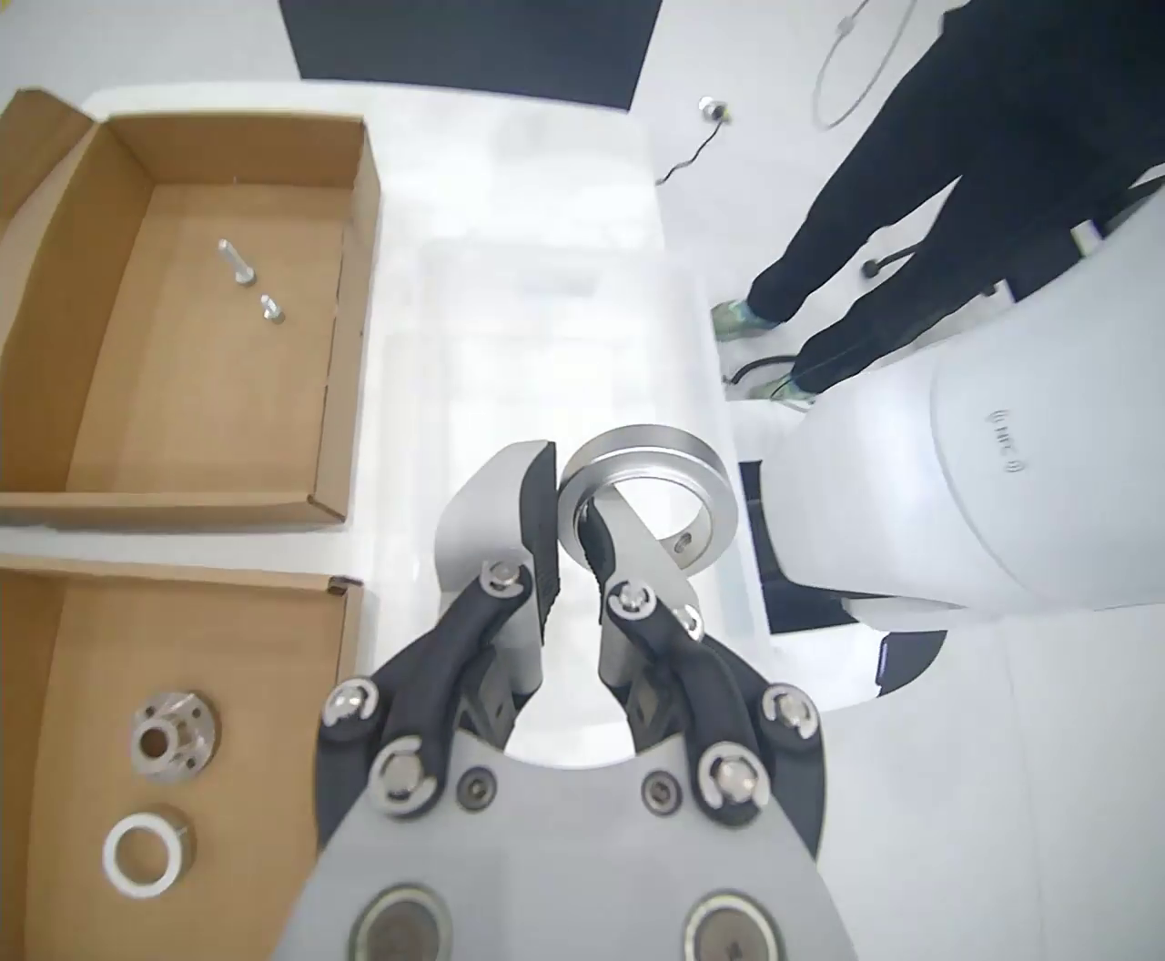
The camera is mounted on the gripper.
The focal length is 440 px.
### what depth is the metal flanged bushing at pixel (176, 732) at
The camera is 24.4 cm from the metal flanged bushing at pixel (176, 732).

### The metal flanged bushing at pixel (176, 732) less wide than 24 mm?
No

